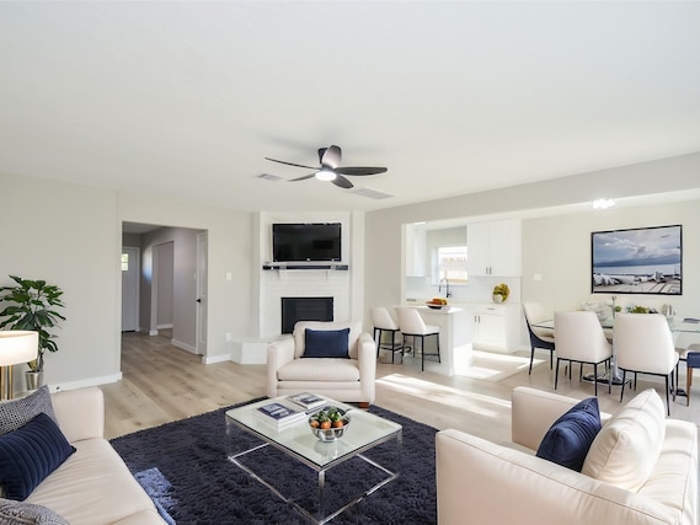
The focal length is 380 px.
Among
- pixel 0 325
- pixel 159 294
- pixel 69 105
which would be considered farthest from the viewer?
pixel 159 294

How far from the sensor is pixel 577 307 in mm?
5747

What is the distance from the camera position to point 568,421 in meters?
1.54

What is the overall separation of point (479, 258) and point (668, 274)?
2.69 meters

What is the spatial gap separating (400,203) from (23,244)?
4572 millimetres

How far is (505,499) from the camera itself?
4.40 ft

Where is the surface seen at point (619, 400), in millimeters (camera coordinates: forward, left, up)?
(3870, -2818, -1439)

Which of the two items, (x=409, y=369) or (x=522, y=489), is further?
(x=409, y=369)

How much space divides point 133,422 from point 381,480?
237 cm

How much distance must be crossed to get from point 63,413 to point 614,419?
2.74m

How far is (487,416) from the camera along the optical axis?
3.48 metres

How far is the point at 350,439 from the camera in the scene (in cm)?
231

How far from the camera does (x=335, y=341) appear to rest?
13.2ft

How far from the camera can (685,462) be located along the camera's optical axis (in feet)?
4.70

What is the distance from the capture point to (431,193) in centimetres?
488

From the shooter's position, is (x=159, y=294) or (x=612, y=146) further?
(x=159, y=294)

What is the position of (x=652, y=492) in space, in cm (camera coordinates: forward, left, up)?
(127, -104, -79)

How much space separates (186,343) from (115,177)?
350cm

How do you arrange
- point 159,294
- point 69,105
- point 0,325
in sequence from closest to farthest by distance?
1. point 69,105
2. point 0,325
3. point 159,294

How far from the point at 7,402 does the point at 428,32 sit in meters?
2.72

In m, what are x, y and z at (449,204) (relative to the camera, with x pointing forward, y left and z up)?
(5.08, -1.36, 0.78)

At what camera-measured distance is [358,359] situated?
3817 millimetres

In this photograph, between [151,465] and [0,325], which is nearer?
[151,465]
